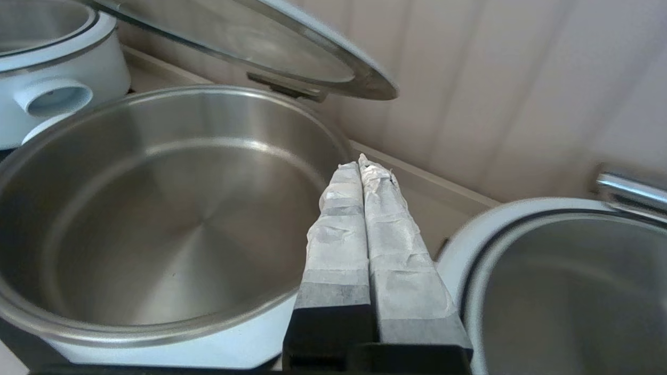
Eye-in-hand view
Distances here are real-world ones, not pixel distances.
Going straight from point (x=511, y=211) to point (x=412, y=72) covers 18.9 centimetres.
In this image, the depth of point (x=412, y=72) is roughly 38.1 centimetres.
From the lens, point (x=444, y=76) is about 36.6 centimetres away.
